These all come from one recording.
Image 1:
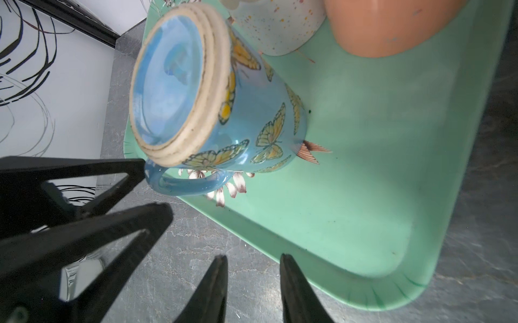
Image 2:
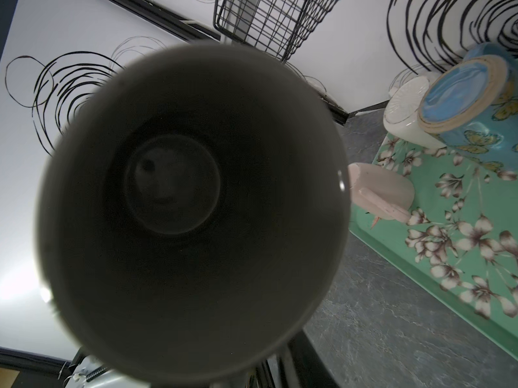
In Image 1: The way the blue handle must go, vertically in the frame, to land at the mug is up.
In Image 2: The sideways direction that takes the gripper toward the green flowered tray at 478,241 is right.
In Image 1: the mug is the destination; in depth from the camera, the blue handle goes closer
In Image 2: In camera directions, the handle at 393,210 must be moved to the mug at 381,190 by 2 cm left, 3 cm up and 1 cm forward.
